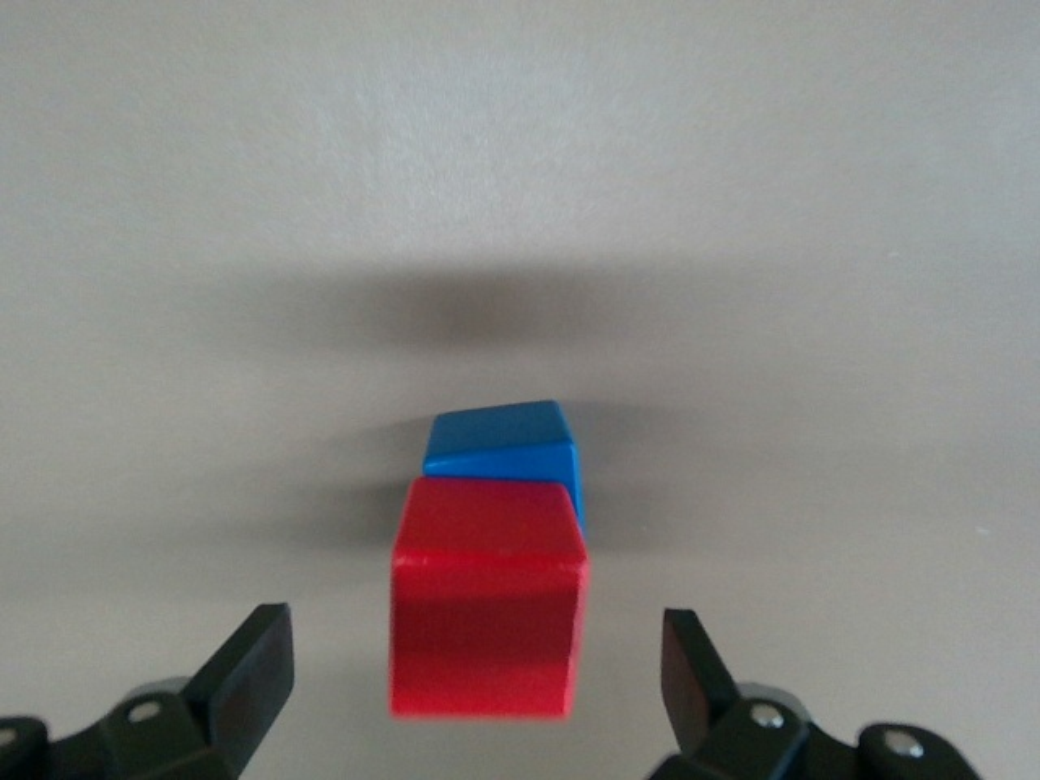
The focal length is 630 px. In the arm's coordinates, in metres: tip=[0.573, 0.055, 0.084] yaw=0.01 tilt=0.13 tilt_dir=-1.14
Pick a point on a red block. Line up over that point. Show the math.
Red block: pixel (488, 597)
Spot straight below the gripper: (482, 621)
Error right in the picture ~ 0.002 m
Error up in the picture ~ 0.011 m
Picture right, in the arm's axes = (cos(yaw), sin(yaw)) = (cos(0.01), sin(0.01)) = (1.000, 0.010)
Picture up, in the arm's axes = (-sin(yaw), cos(yaw)) = (-0.010, 1.000)
Move = error right * picture right + error up * picture up = 0.002 * (1.000, 0.010) + 0.011 * (-0.010, 1.000) = (0.002, 0.011) m
New position = tip + move = (0.573, 0.055) + (0.002, 0.011) = (0.575, 0.066) m
Distance to move = sqrt(0.002**2 + 0.011**2) = 0.011 m
Lined up already (within 0.02 m)? 0.011 < 0.02, so yes
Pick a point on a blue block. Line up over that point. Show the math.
Blue block: pixel (507, 441)
Spot straight below the gripper: (482, 621)
Error right in the picture ~ 0.009 m
Error up in the picture ~ 0.032 m
Picture right, in the arm's axes = (cos(yaw), sin(yaw)) = (cos(0.01), sin(0.01)) = (1.000, 0.010)
Picture up, in the arm's axes = (-sin(yaw), cos(yaw)) = (-0.010, 1.000)
Move = error right * picture right + error up * picture up = 0.009 * (1.000, 0.010) + 0.032 * (-0.010, 1.000) = (0.009, 0.032) m
New position = tip + move = (0.573, 0.055) + (0.009, 0.032) = (0.582, 0.087) m
Distance to move = sqrt(0.009**2 + 0.032**2) = 0.033 m
Lined up already (within 0.02 m)? 0.033 >= 0.02, so no
